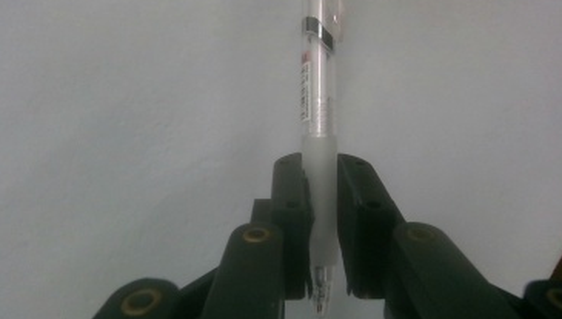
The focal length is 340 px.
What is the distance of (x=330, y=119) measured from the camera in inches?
3.57

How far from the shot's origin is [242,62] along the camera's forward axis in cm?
15.3

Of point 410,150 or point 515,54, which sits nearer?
point 410,150

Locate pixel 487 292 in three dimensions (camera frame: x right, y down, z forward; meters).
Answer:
(0.034, 0.022, 0.054)

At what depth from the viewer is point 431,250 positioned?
0.07 meters

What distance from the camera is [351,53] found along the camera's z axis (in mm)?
160

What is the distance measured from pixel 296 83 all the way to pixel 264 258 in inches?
4.10

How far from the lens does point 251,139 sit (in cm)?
14.4

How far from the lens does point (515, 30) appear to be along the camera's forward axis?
0.572 feet

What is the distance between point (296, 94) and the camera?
5.96 inches

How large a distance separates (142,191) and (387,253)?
9.9 cm

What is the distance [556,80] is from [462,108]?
58 mm

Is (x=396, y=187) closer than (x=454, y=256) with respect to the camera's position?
No

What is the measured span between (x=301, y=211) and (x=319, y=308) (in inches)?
1.41

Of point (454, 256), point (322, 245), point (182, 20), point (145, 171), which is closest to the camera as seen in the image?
point (454, 256)

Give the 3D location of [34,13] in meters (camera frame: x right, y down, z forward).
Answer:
(-0.110, -0.065, 0.151)

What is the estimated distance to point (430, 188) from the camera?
5.71 inches

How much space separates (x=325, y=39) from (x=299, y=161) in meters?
0.04

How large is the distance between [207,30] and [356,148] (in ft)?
0.29

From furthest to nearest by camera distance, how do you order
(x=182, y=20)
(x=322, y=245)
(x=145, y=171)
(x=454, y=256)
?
(x=182, y=20), (x=145, y=171), (x=322, y=245), (x=454, y=256)

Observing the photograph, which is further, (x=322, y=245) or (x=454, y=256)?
(x=322, y=245)

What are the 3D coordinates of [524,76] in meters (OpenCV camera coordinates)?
(0.124, -0.042, 0.166)

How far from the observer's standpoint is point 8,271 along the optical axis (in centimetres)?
12.1
